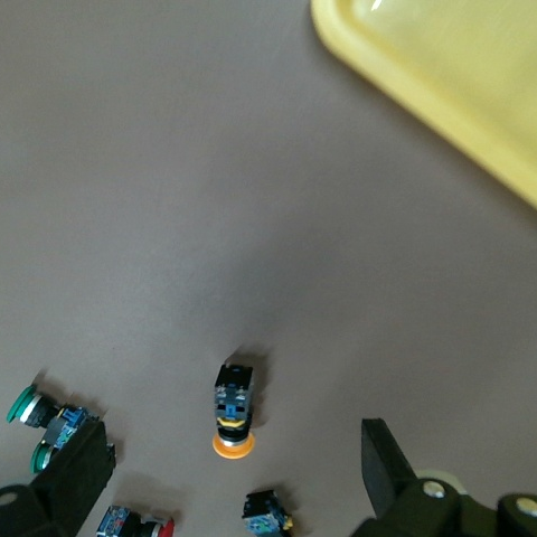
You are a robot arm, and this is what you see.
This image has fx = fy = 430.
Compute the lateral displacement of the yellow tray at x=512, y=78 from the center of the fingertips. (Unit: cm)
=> right by 17.3 centimetres
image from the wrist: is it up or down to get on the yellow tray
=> up
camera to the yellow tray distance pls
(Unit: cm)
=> approx. 27.7 centimetres
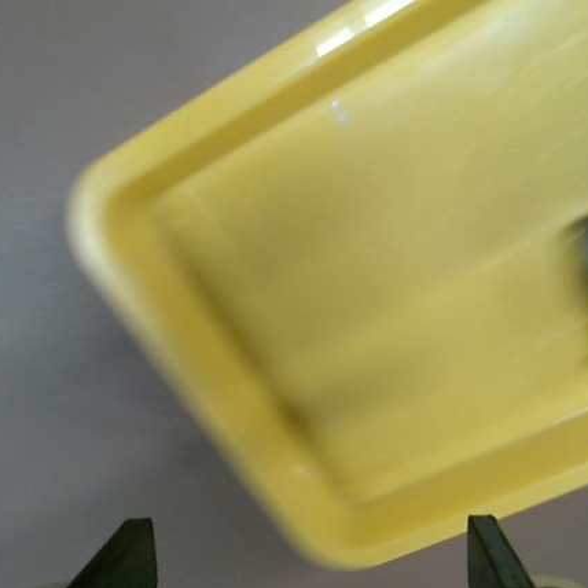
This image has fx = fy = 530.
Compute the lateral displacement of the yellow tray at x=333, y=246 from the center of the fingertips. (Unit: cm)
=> right by 0.5 centimetres
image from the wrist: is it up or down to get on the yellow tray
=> up
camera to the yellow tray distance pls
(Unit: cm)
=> approx. 26.7 centimetres
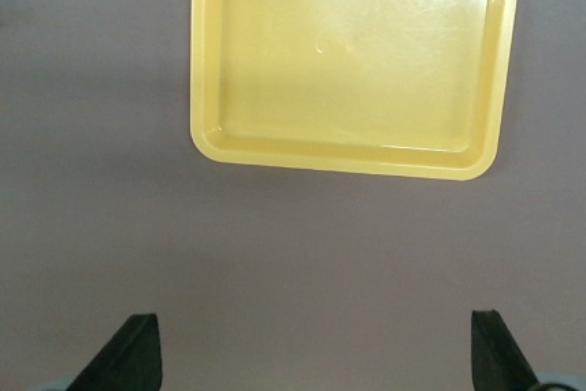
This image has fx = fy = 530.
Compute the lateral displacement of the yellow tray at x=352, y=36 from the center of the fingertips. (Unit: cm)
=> right by 1.7 centimetres
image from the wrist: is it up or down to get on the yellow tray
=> up
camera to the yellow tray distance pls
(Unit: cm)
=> approx. 57.6 centimetres
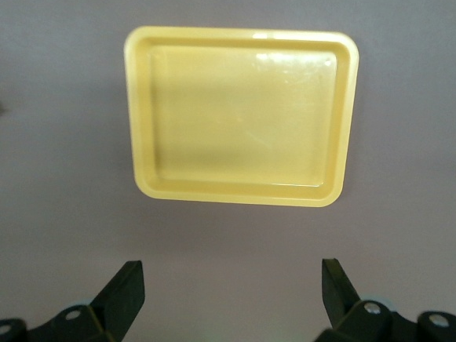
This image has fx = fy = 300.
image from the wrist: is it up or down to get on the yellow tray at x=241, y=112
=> up
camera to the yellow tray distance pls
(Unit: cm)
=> approx. 47.8 centimetres
